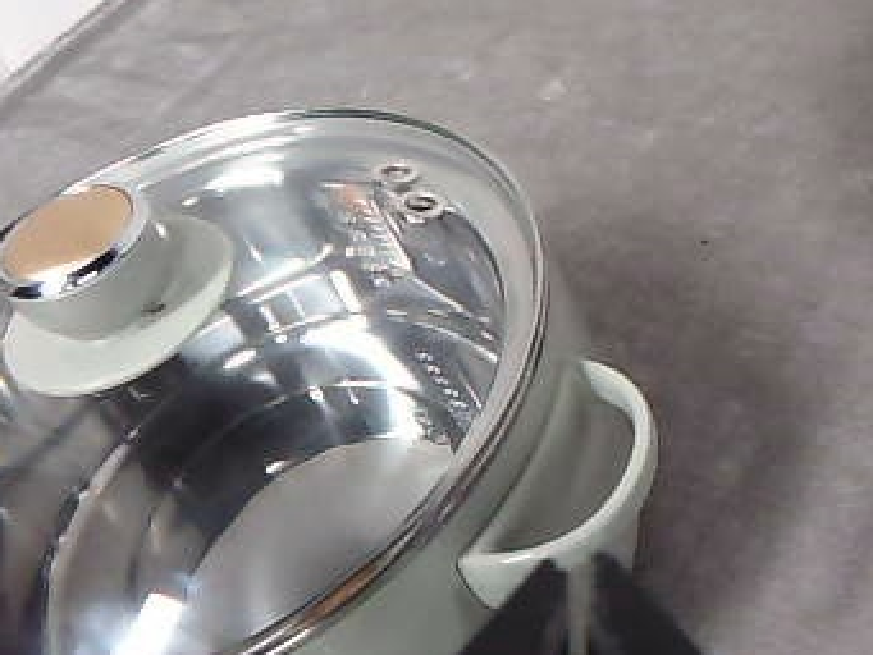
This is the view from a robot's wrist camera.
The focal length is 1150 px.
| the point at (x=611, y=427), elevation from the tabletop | 4.2 inches |
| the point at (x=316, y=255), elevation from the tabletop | 4.0 inches |
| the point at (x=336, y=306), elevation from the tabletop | 3.1 inches |
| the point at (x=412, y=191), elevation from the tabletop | 5.2 inches |
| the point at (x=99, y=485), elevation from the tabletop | 2.1 inches |
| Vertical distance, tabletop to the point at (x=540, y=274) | 5.3 inches |
